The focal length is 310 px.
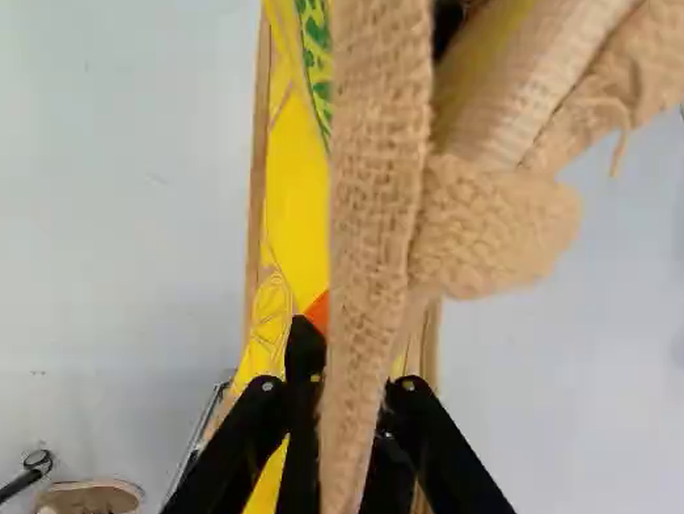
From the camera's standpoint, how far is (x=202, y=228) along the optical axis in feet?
2.78

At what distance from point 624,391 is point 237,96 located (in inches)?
62.16

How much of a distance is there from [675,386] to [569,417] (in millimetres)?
427

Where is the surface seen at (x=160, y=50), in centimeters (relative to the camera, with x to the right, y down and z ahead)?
(-44.8, -50.9, 74.4)

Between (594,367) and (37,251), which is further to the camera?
(594,367)

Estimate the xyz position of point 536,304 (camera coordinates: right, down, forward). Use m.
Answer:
(0.620, 0.153, 1.006)

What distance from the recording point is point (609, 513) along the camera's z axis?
1218 mm

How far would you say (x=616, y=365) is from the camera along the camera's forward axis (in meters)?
1.08

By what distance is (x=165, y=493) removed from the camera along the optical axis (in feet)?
3.27

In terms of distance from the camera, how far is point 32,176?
2.524 ft

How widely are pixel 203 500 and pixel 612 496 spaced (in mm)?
1785

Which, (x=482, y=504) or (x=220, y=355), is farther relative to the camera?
(x=220, y=355)

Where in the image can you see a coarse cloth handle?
[374,160]

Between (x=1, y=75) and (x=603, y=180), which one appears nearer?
(x=1, y=75)

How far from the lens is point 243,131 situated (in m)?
0.81

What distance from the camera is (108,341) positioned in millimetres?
883

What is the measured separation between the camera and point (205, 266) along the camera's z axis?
87.1 cm

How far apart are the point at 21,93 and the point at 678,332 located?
82.84 inches
